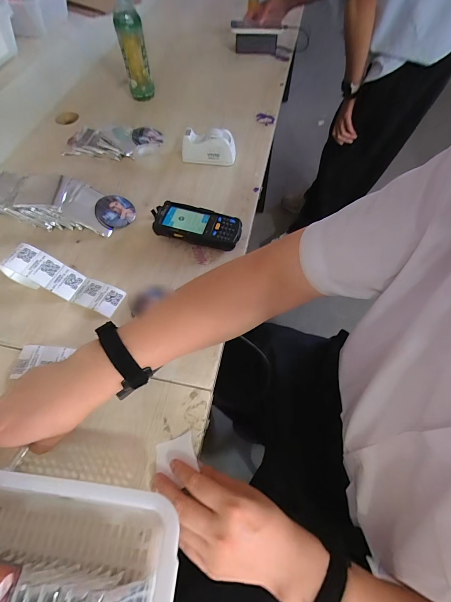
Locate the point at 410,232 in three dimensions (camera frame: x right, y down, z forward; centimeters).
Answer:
(15.6, -5.7, 25.1)

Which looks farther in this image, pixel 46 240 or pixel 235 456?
pixel 235 456

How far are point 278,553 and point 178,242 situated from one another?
457 mm

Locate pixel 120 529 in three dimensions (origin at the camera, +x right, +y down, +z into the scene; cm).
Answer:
(-11.8, 25.6, 33.5)

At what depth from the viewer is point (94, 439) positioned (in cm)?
38.6

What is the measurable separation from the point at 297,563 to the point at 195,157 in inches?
27.61

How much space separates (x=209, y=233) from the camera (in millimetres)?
526

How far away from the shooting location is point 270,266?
34.2 cm

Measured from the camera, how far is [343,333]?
58.7 cm

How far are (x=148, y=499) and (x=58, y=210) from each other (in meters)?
0.504

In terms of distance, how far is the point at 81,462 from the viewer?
37.4 centimetres

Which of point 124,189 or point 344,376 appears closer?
point 344,376

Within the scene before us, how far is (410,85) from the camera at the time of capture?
891mm

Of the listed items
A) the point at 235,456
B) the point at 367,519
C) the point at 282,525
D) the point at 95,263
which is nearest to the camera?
the point at 282,525

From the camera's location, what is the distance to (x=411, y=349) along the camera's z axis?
0.995ft

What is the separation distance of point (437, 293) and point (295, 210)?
4.616ft

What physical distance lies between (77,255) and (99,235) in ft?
0.191

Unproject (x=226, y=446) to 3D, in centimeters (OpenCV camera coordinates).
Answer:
(0.2, 50.1, 102.9)

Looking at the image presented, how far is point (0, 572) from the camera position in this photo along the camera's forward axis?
0.243 m

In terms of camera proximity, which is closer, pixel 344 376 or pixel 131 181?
pixel 344 376

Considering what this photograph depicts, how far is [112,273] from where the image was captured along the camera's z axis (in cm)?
51.6

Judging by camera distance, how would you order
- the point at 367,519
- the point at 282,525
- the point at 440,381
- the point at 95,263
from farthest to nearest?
the point at 95,263 → the point at 367,519 → the point at 282,525 → the point at 440,381

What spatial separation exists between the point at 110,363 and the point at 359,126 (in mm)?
1097
